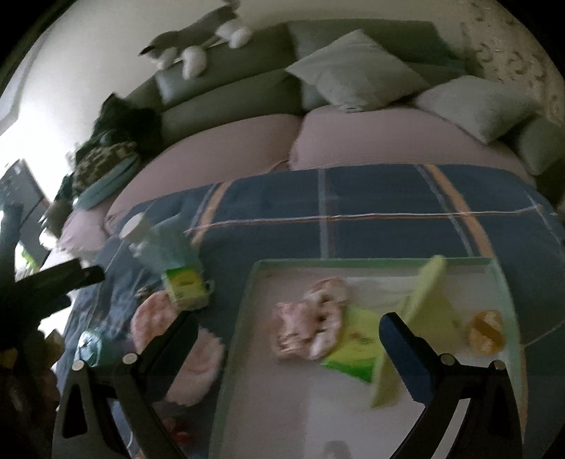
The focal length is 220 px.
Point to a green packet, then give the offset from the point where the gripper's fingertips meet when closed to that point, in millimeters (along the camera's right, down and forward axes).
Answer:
[352, 353], offset (57, 54, 37)

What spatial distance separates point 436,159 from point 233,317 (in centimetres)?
50.5

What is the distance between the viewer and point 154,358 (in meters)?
0.07

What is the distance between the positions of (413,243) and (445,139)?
410mm

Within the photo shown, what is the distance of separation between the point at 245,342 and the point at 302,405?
0.09 metres

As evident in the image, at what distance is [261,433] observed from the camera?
0.500 feet

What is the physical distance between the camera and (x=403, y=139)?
43.4cm

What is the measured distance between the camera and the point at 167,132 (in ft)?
2.99

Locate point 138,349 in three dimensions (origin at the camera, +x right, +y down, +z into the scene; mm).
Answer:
(-162, 109, 179)

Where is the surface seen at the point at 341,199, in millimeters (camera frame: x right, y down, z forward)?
(87, -78, 329)

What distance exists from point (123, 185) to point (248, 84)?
0.76 meters

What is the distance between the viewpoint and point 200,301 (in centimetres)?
25.3

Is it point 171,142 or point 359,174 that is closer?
point 359,174

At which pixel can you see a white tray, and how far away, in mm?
(352, 262), 225 mm

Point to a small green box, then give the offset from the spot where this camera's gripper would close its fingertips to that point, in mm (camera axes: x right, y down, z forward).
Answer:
[185,282], offset (-132, 7, 130)

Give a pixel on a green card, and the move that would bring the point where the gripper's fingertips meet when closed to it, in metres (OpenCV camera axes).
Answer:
[416,318], offset (0.113, 0.024, 0.030)

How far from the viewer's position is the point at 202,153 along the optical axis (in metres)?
0.64

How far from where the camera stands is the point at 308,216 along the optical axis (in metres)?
0.32

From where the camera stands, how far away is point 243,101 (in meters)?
0.80

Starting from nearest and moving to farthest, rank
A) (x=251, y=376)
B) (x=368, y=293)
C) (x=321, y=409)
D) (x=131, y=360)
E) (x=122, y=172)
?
(x=131, y=360)
(x=321, y=409)
(x=251, y=376)
(x=368, y=293)
(x=122, y=172)
